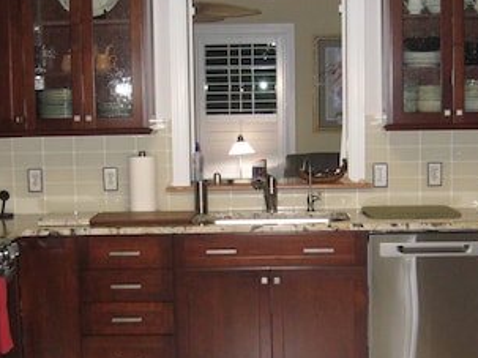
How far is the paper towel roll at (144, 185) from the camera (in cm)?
453.1
